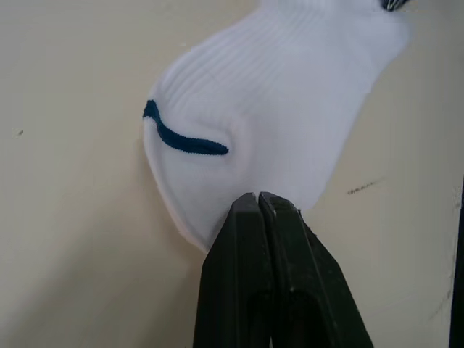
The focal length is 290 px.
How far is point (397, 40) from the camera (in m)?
0.180
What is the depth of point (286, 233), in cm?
6.7
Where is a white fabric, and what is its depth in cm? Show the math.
Position in the image: (274, 88)
Endpoints: (225, 30), (328, 179)
Apparent size = √((328 − 225)² + (179 − 30)²) = 181 px
True size ≈ 8.2 cm
Distance from the camera = focal length × true size ÷ apparent size = 290 × 8.2 ÷ 181 = 13.1 cm
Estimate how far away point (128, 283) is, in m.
0.088
